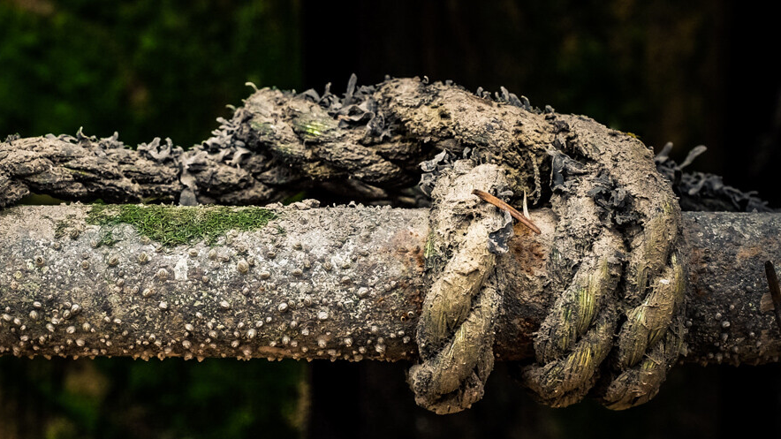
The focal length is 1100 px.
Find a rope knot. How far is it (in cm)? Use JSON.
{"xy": [584, 250], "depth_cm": 37.5}
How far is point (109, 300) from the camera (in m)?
0.388
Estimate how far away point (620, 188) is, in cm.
37.9
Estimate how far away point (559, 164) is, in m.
0.394
